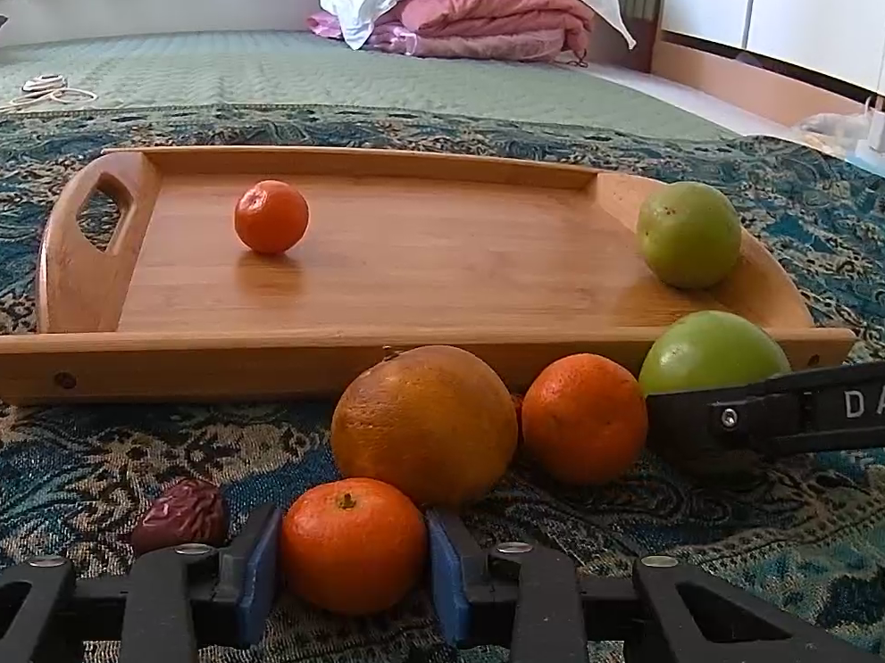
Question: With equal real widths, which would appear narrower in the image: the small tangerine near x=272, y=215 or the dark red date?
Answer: the small tangerine

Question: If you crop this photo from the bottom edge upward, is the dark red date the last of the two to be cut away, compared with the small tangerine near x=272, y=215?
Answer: no

